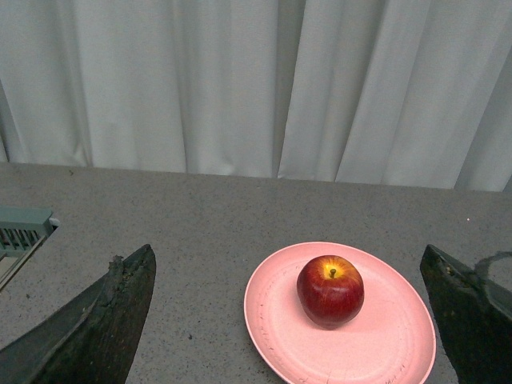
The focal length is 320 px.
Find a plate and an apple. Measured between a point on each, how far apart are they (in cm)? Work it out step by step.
Plate: pixel (384, 336), depth ≈ 38.2 cm
Apple: pixel (330, 292), depth ≈ 35.2 cm
Difference across the image ≈ 9.5 cm
Depth difference = 38.2 − 35.2 = 3.0 cm
Distance = √(difference across the image² + depth difference²) = √(9.5² + 3.0²) = 10.0 cm
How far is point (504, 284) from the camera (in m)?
0.480
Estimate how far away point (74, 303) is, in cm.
7.1
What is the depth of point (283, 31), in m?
0.554
